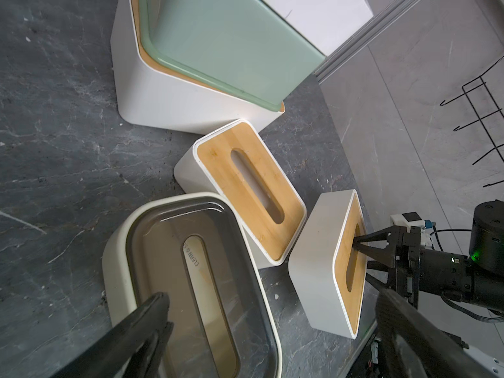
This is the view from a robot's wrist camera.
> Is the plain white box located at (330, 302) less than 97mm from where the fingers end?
No
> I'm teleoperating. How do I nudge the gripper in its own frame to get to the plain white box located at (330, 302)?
Right by 67mm; down by 151mm; forward by 113mm
